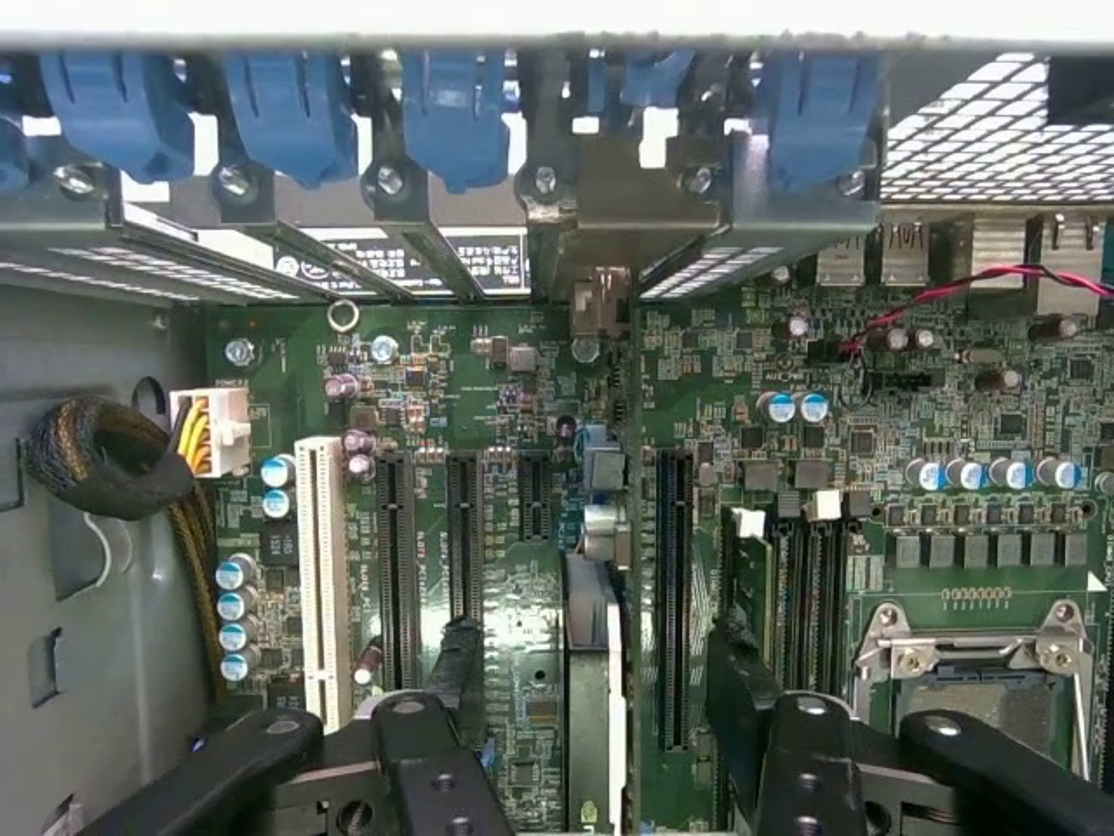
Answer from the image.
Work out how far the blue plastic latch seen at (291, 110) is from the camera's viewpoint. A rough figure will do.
about 3 in
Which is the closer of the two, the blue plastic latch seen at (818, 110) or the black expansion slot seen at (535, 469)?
the blue plastic latch
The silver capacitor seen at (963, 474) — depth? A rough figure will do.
about 8 in
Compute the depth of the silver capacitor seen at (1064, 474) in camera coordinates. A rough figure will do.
about 8 in
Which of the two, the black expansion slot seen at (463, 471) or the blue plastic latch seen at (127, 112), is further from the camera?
the black expansion slot
